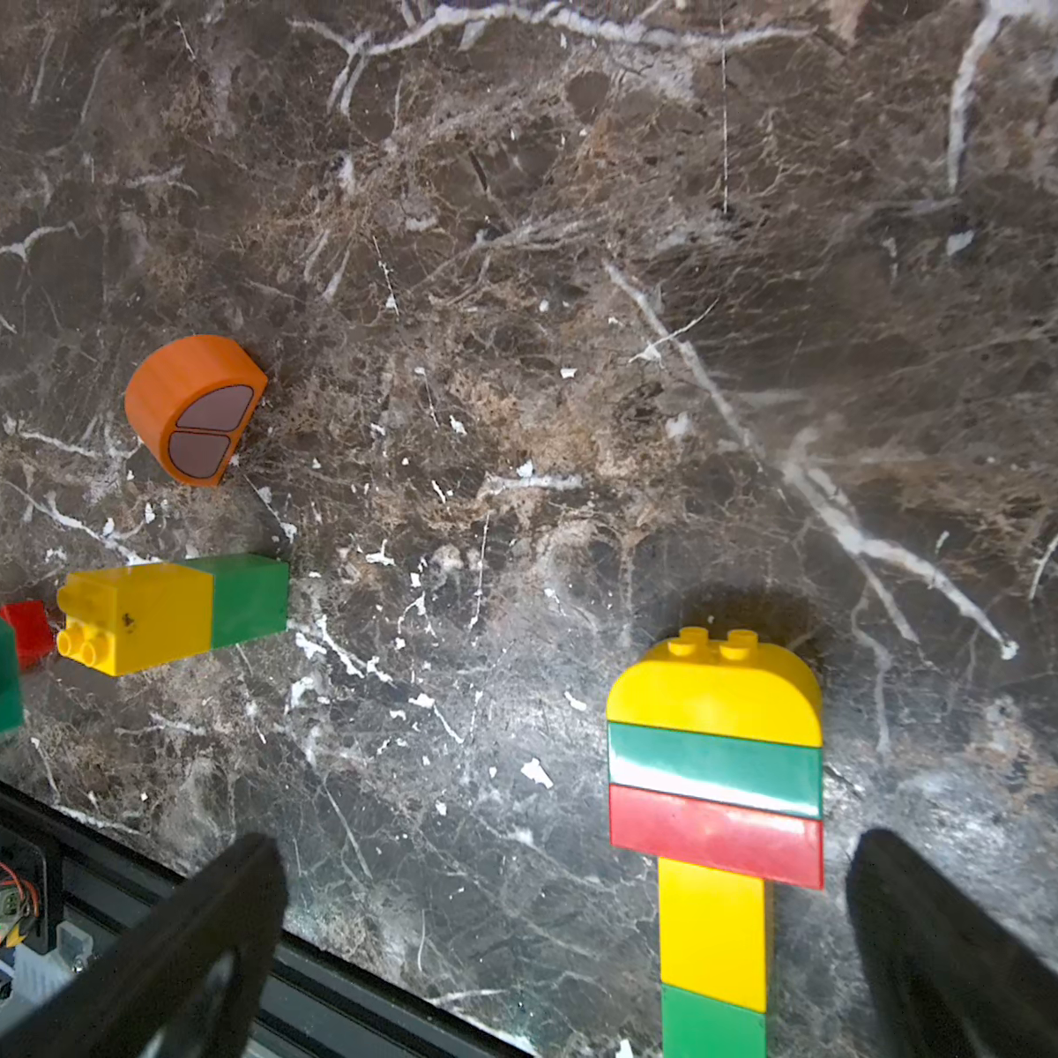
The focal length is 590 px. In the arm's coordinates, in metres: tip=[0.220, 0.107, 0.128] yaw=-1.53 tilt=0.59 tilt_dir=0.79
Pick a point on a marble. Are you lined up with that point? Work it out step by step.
Marble: at (511, 642)
Spot straight below the gripper: (694, 695)
Error right in the image ≈ -0.081 m
Error up in the image ≈ 0.000 m
Image right, in the arm's axes = (cos(yaw), sin(yaw)) = (cos(-1.53), sin(-1.53)) = (0.041, -0.999)
Image up, in the arm's axes = (-sin(yaw), cos(yaw)) = (0.999, 0.041)
Move = error right × image right + error up × image up = -0.081 × (0.041, -0.999) + 0.000 × (0.999, 0.041) = (-0.003, 0.081) m
Goal = tip + move = (0.220, 0.107) + (-0.003, 0.081) = (0.217, 0.188) m
Distance to move = √((-0.003)² + 0.081²) = 0.081 m
Lined up (within 0.02 m)? 0.081 ≥ 0.02, so no
